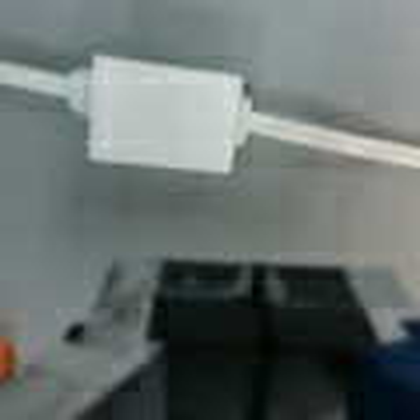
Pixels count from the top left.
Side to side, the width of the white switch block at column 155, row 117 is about 2.9cm.
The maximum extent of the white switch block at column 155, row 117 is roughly 4.3cm.
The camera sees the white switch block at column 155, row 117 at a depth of 15.8cm.
